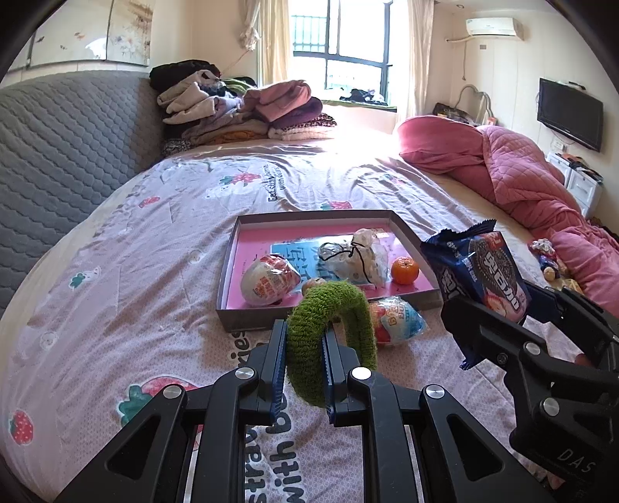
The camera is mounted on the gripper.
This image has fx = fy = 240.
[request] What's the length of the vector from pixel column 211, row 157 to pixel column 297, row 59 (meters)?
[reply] 2.857 m.
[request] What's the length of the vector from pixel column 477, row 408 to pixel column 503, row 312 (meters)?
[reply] 0.182 m.
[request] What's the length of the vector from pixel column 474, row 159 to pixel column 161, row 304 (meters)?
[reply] 1.016 m.
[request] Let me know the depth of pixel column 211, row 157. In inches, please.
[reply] 31.5 in.
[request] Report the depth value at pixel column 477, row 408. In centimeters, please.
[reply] 16.9 cm.
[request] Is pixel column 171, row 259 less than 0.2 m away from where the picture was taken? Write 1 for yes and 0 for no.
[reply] 0
